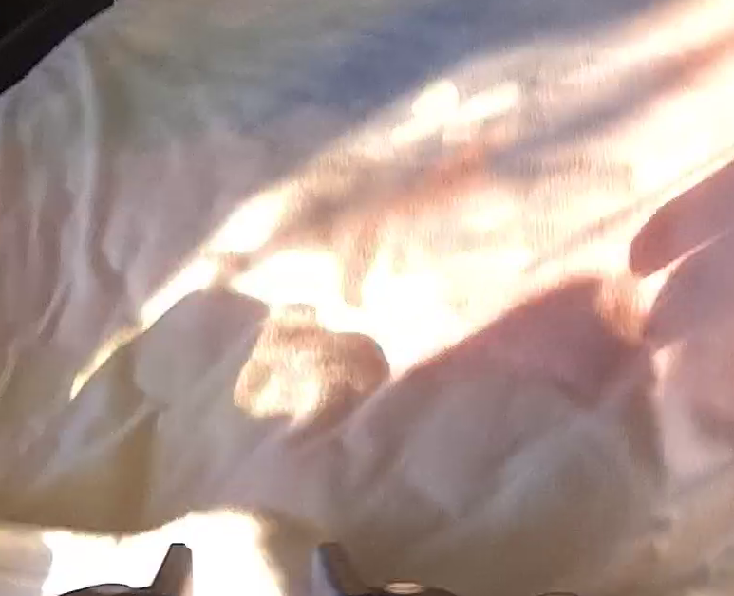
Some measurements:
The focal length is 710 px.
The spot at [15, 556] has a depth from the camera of 22.2 centimetres.
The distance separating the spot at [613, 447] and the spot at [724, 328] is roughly 5.5 centimetres.
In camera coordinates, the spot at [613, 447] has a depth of 19.6 centimetres.
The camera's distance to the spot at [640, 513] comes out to 17.8 centimetres.
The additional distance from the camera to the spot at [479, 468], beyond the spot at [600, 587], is 4.2 centimetres.
